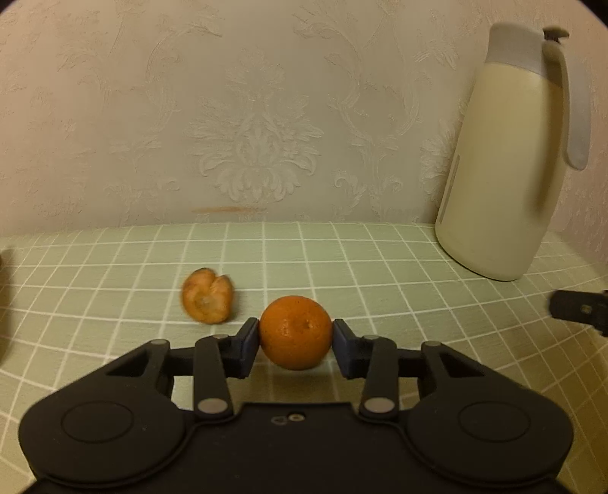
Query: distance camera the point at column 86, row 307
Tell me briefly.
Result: Estimated at 186 millimetres.
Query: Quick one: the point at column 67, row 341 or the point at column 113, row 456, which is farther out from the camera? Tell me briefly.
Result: My answer is the point at column 67, row 341.
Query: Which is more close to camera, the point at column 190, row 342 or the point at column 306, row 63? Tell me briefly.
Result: It looks like the point at column 190, row 342 is nearer.
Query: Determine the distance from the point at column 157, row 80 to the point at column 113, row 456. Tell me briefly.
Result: They're about 314 millimetres apart.
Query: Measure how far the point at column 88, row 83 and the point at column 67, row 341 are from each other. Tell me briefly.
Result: The distance is about 270 millimetres.
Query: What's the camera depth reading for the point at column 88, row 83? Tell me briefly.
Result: Roughly 204 millimetres from the viewpoint.
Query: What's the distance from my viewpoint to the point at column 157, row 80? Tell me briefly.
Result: The depth is 226 millimetres.
